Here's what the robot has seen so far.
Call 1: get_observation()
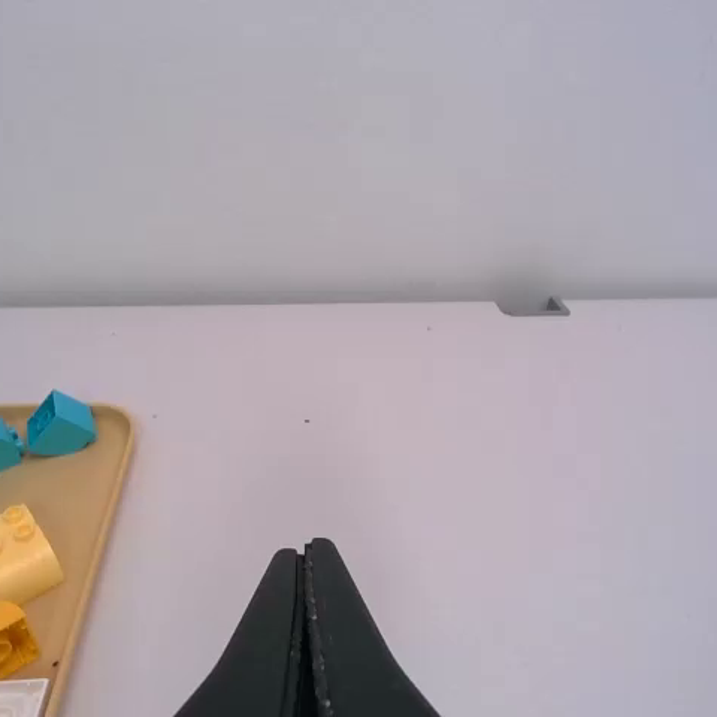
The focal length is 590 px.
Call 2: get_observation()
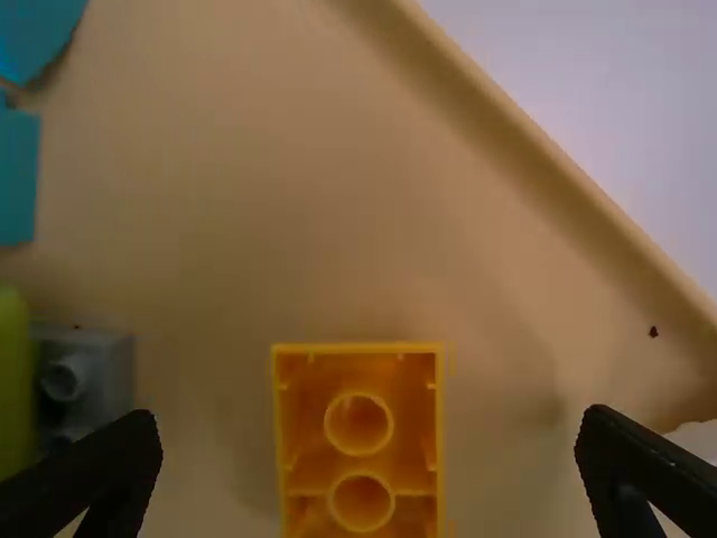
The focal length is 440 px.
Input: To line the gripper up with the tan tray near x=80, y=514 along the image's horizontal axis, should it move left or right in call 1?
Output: left
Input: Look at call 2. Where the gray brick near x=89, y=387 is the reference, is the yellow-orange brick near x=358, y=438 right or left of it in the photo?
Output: right
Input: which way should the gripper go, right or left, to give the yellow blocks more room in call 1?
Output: right
